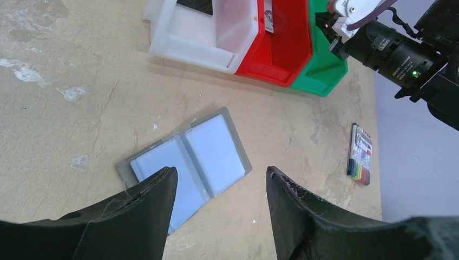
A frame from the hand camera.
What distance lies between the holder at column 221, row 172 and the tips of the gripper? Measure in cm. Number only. 16.3
